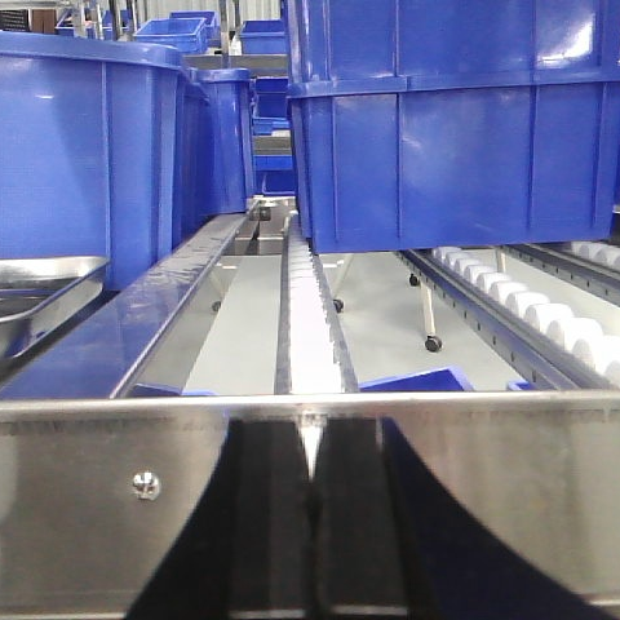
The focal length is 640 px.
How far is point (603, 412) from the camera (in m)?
0.20
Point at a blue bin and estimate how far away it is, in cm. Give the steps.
Position in the image: (34, 141)
Opposite edges: (22, 257), (38, 36)
Size in the image = √((38 − 22)² + (257 − 36)²) = 222 px
Real size ≈ 15.2 cm
Distance from the camera = focal length × real size ÷ size in the image = 640 × 15.2 ÷ 222 = 43.8 cm
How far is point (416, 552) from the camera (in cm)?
7.5
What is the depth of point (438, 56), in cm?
61.8
